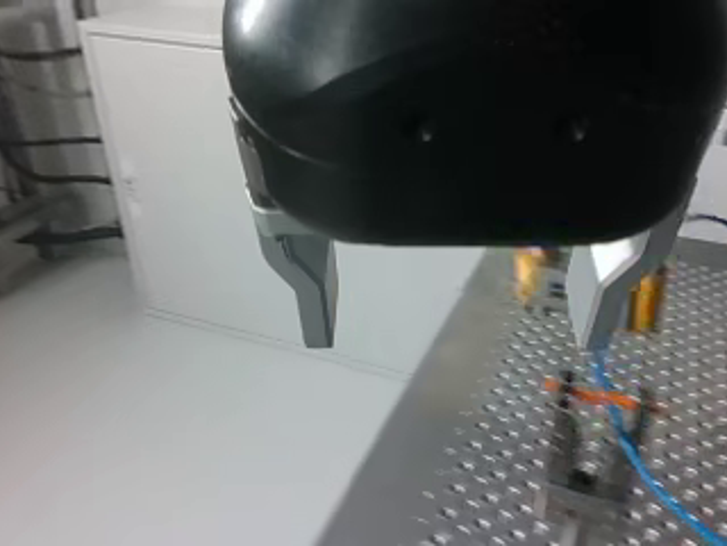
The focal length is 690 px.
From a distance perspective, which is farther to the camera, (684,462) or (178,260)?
(178,260)

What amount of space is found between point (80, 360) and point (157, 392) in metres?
0.24

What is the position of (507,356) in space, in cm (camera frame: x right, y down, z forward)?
(11.3, 6.5, 53.2)

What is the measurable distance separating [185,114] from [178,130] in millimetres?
44

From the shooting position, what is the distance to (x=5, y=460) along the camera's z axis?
4.547ft

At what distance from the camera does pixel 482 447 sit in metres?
0.45

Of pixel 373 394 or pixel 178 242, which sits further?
pixel 178 242

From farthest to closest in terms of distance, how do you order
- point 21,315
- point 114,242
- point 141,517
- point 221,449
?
1. point 114,242
2. point 21,315
3. point 221,449
4. point 141,517

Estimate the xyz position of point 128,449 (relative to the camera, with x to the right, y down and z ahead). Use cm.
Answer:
(-46.8, 35.2, 140.1)

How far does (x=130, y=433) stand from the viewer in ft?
4.72

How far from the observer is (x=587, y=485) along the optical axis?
251 millimetres

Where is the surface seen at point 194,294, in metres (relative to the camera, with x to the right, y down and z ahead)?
(-0.415, 0.054, 1.723)

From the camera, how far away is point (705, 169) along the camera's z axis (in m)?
1.09

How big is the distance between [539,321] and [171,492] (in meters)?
0.96

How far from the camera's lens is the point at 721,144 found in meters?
1.07

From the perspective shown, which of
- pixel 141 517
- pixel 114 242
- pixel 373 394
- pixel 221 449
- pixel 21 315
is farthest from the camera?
pixel 114 242

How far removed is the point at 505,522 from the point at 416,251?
3.408ft

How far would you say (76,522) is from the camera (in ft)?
4.10

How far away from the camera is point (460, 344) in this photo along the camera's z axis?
547 mm

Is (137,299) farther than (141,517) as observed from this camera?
Yes

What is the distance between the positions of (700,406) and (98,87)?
141.7 centimetres

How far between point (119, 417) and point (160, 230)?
0.45 meters

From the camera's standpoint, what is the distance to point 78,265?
6.679 ft
